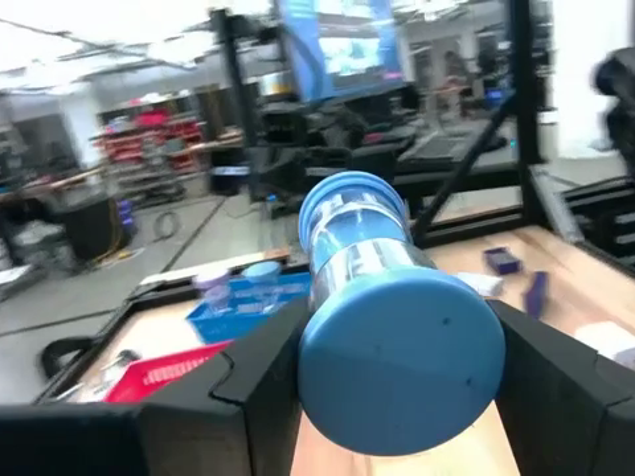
[request] How far away does the blue roll at (384, 311) sit from the point where this was shot in centimeters? Roughly is fine. Spell it out.
[reply] eight centimetres
[request] What's the extra depth of pixel (515, 28) beyond pixel (598, 447) in centimeters? Roughly is fine. Spell it out.
[reply] fifty-four centimetres
[request] please estimate depth for pixel (306, 443)
Answer in centimeters. Roughly is fine. Spell it out.
[reply] forty-two centimetres
[request] Quick one: pixel (361, 70) nearer the lens than pixel (368, 348)? (Y/N)
[reply] N
